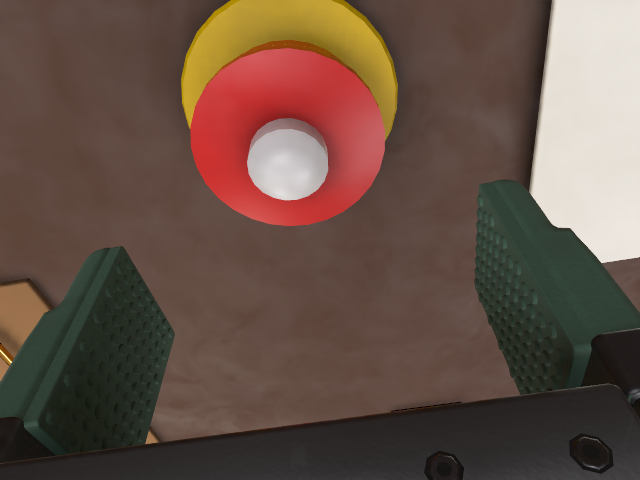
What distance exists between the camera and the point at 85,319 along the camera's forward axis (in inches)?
4.05

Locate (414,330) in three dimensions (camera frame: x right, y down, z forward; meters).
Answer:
(0.077, 0.074, 0.374)

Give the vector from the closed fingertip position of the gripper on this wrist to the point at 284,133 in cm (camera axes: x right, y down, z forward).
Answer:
(-1.1, -5.0, 4.9)

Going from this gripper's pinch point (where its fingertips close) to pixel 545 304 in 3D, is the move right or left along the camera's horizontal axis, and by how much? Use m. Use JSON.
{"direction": "right", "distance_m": 0.045}

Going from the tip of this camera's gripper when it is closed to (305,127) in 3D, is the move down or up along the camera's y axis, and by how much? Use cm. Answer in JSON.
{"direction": "up", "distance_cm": 5.3}

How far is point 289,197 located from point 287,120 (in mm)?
31

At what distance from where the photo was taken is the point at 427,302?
13.90 inches

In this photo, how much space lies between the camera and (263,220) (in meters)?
0.227

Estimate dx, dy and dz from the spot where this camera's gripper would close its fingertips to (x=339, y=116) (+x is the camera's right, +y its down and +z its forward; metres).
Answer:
(0.011, -0.060, 0.060)

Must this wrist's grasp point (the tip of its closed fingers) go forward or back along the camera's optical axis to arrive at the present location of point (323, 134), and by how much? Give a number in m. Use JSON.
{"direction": "forward", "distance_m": 0.064}

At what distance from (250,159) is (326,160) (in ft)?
0.102

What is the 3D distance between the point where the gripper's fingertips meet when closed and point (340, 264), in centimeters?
19.6

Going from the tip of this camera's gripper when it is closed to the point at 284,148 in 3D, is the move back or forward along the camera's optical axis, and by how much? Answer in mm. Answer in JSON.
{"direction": "forward", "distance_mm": 47}

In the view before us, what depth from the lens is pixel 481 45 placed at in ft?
0.768

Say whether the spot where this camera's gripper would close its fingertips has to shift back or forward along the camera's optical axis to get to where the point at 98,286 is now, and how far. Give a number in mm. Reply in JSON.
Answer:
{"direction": "back", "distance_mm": 20}

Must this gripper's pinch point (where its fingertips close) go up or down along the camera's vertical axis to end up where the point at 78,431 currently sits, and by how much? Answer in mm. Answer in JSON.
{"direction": "down", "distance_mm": 32}

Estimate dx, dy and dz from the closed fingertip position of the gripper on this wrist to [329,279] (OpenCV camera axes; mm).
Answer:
(10, 21, 203)

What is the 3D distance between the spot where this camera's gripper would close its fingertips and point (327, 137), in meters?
0.083

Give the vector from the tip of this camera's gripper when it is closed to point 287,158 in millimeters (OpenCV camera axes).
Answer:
(-9, -40, 47)

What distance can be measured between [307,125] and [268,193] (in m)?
0.032
